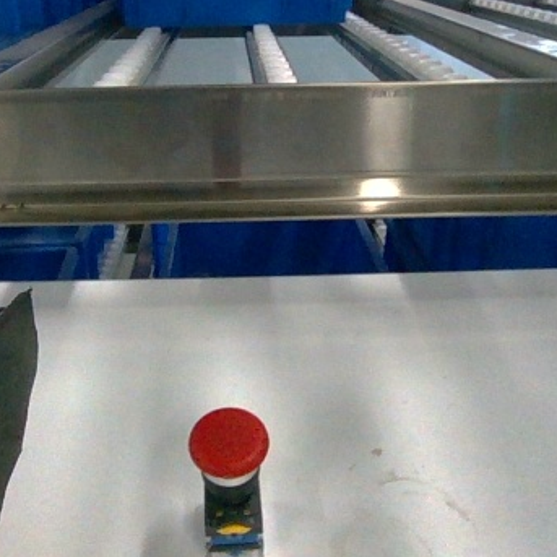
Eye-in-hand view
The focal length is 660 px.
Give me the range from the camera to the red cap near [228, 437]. roughly 309mm
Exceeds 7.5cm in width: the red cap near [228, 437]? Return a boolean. false
